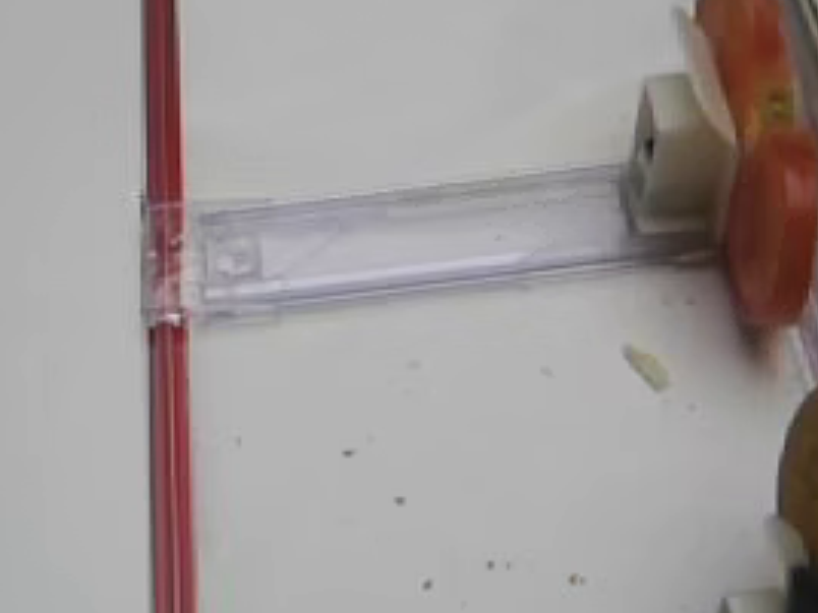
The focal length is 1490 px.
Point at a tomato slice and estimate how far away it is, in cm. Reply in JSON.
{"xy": [782, 172], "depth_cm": 33.7}
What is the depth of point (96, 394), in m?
0.390
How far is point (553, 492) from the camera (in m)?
0.360
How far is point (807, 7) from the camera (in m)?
0.410
